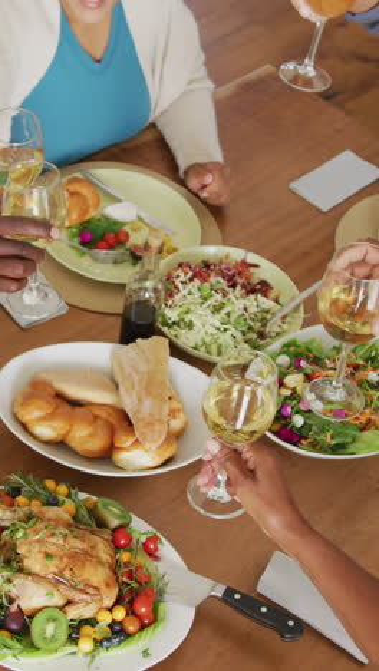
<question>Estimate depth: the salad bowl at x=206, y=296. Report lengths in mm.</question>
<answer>2105 mm.</answer>
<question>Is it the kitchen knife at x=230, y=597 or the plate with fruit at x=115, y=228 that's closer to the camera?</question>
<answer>The kitchen knife.</answer>
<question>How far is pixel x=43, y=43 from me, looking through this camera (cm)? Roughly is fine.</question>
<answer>222 cm.</answer>
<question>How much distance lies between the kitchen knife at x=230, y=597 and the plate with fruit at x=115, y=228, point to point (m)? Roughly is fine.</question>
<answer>0.77 m.</answer>
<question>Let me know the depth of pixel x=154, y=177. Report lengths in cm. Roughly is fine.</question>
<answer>232 cm.</answer>
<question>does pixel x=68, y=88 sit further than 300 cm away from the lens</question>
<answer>No.</answer>
